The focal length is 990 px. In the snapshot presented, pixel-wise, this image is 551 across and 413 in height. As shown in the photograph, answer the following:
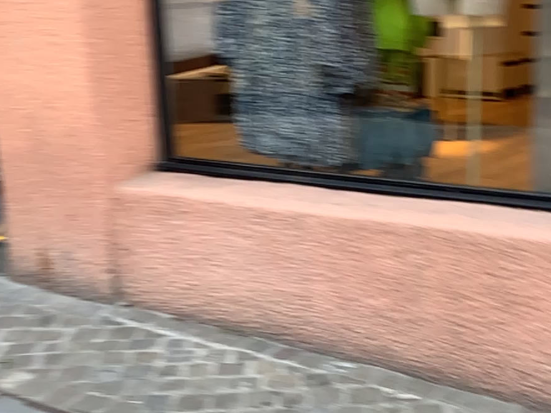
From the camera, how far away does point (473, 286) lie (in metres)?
2.80

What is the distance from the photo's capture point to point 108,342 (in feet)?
10.8

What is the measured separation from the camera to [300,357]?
314 centimetres

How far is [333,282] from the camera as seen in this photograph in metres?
3.08

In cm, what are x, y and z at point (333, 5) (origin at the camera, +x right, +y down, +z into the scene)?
(21, -72, 363)

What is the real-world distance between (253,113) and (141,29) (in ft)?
1.69

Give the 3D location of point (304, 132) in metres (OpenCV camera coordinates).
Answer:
(0.11, -0.27, 3.61)

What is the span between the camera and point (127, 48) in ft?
11.4

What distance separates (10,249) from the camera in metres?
3.95

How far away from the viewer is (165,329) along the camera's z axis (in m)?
3.40

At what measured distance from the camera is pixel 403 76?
398cm

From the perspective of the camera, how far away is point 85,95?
3442 millimetres

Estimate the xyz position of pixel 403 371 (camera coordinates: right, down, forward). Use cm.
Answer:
(39, 50, 299)
